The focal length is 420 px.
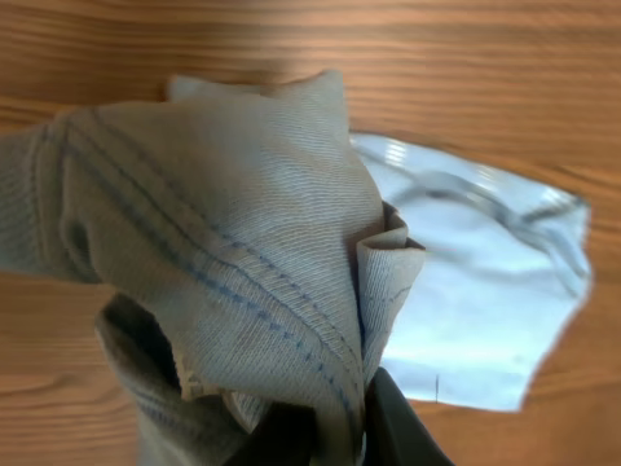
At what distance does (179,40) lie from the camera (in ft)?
0.684

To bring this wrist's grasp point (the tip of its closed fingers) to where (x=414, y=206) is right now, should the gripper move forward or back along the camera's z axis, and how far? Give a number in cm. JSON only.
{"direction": "forward", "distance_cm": 16.3}

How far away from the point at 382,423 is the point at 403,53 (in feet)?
0.682

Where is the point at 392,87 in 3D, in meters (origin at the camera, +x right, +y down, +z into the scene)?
(0.046, -0.081, 0.230)

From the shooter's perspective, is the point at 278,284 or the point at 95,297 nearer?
the point at 278,284

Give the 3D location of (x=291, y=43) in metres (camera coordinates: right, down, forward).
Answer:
(-0.009, -0.097, 0.215)

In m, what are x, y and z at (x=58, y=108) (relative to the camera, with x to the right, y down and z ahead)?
(-0.121, -0.060, 0.212)

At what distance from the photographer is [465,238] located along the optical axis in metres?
0.269

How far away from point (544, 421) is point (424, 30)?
0.337 meters

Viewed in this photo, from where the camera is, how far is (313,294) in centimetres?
7.7

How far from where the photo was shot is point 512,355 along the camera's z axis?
0.302 metres

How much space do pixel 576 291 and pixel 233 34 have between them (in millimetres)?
285

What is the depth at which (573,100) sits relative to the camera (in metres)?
0.247

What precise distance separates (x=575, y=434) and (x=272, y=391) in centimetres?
41.8

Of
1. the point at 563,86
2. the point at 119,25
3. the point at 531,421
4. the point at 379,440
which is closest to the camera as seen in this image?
the point at 379,440

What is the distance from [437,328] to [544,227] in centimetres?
10.0

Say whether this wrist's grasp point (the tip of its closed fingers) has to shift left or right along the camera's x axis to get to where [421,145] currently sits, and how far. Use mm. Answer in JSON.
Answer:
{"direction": "right", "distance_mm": 59}

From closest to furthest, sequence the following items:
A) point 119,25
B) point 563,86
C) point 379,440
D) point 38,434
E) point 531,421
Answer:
point 379,440 → point 119,25 → point 563,86 → point 38,434 → point 531,421

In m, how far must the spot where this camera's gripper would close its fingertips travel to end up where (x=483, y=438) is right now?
0.323

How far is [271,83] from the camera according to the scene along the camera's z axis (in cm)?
22.1

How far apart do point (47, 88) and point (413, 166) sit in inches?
7.59

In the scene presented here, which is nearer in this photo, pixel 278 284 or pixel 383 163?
pixel 278 284

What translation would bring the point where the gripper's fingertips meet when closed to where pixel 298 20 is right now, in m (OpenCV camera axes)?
(-0.013, -0.141, 0.117)

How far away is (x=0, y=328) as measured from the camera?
9.83 inches

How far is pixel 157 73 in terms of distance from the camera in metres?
0.212

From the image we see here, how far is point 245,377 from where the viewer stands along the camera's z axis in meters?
0.072

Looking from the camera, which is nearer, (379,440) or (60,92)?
(379,440)
